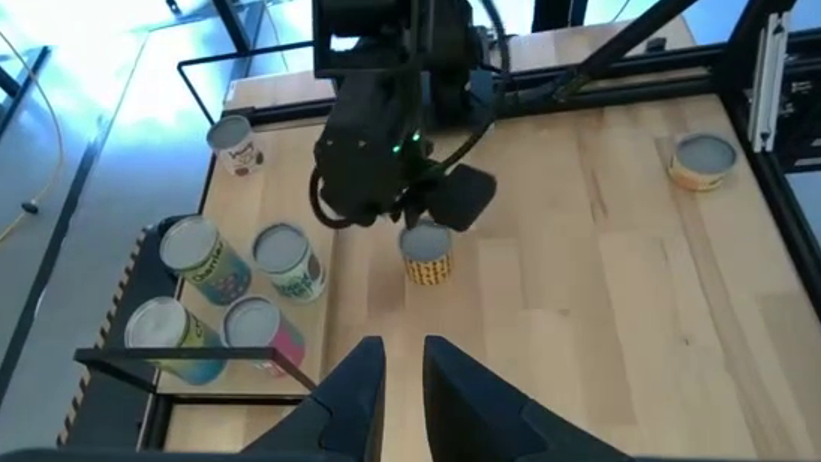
Is there more horizontal room between the red-lettered can at (255, 326) and the right edge of the photo than between it and the left edge?
yes
Would it be wrong to say the grey-topped can at (285, 258) is in the right half of the picture?
yes
